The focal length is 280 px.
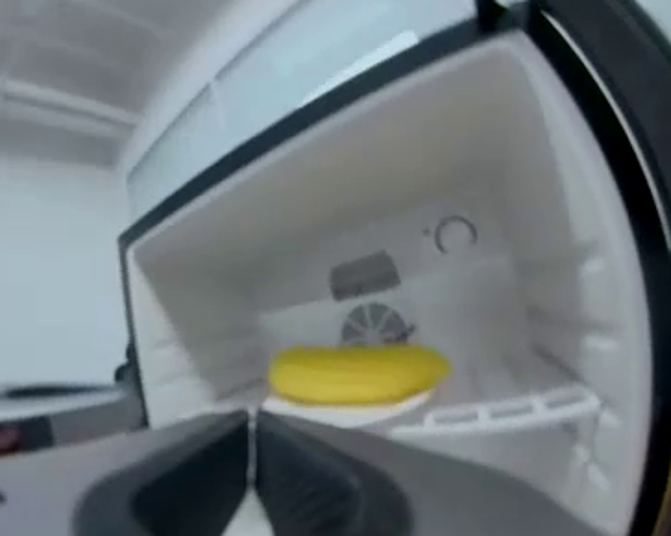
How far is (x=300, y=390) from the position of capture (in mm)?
213

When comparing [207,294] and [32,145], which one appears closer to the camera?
[207,294]

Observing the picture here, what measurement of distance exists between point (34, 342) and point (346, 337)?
1894mm

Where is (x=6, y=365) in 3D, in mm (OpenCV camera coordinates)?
(-1794, 560, 804)

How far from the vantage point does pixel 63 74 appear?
3.605ft

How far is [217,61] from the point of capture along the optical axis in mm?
1173

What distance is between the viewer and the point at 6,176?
3.139ft

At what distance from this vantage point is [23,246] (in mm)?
1024

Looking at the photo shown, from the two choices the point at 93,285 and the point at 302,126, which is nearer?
the point at 302,126

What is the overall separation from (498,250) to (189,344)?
0.362 metres

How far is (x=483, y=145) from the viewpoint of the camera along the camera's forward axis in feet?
0.697

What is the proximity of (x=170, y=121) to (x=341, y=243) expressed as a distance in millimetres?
1594

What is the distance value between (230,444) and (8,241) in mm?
2105

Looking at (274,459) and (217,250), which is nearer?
(274,459)

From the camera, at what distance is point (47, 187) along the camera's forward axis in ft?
3.989

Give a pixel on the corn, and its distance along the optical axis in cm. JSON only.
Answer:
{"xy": [359, 370], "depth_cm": 21.1}

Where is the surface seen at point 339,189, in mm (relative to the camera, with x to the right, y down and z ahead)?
(5, -69, 246)

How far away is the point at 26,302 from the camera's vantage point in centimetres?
99.5
